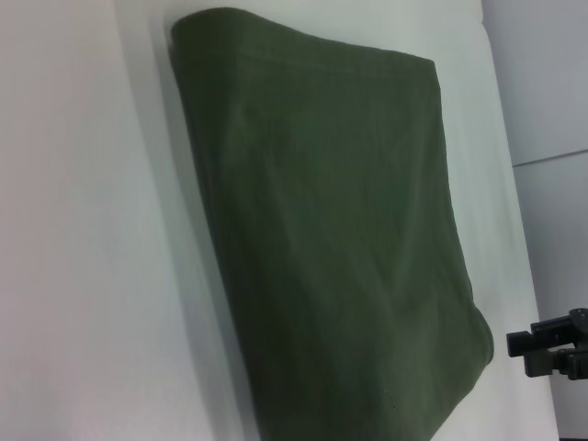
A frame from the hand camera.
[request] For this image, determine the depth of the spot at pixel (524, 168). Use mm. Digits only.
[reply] 790
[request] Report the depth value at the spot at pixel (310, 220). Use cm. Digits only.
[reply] 24.6
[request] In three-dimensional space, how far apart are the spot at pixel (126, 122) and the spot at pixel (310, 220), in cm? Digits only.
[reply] 8.7
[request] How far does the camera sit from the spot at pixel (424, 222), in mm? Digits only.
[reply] 347
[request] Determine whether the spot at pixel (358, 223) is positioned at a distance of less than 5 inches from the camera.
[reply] nope
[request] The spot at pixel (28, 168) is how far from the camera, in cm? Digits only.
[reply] 17.7
